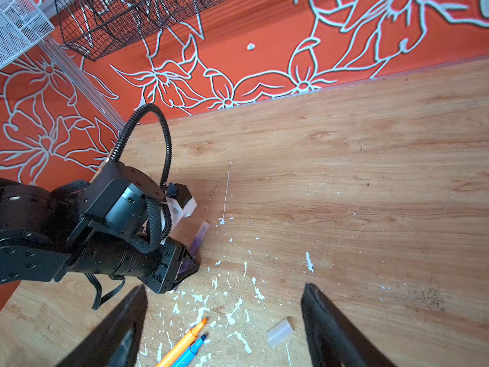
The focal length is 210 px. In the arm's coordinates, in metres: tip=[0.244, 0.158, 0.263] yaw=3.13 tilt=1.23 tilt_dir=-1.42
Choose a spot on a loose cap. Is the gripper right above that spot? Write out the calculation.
Loose cap: at (279, 332)
Spot straight below the gripper: (300, 344)
Offset right in the picture ≈ -0.023 m
Offset up in the picture ≈ 0.013 m
Picture right, in the arm's axes = (cos(yaw), sin(yaw)) = (cos(3.13), sin(3.13)) = (-1.000, 0.012)
Picture up, in the arm's axes = (-sin(yaw), cos(yaw)) = (-0.012, -1.000)
Move = offset right · picture right + offset up · picture up = -0.023 · (-1.000, 0.012) + 0.013 · (-0.012, -1.000) = (0.023, -0.013) m
Goal = tip + move = (0.244, 0.158) + (0.023, -0.013) = (0.267, 0.145) m
Distance to move = √(0.023² + (-0.013)²) = 0.026 m
Lined up (within 0.02 m)? 0.026 ≥ 0.02, so no
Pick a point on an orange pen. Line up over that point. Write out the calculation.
Orange pen: at (182, 343)
Spot straight below the gripper: (300, 344)
Offset right in the picture ≈ -0.168 m
Offset up in the picture ≈ 0.007 m
Picture right, in the arm's axes = (cos(yaw), sin(yaw)) = (cos(3.13), sin(3.13)) = (-1.000, 0.012)
Picture up, in the arm's axes = (-sin(yaw), cos(yaw)) = (-0.012, -1.000)
Move = offset right · picture right + offset up · picture up = -0.168 · (-1.000, 0.012) + 0.007 · (-0.012, -1.000) = (0.168, -0.009) m
Goal = tip + move = (0.244, 0.158) + (0.168, -0.009) = (0.412, 0.149) m
Distance to move = √(0.168² + (-0.009)²) = 0.168 m
Lined up before the move (within 0.02 m)? 0.168 ≥ 0.02, so no
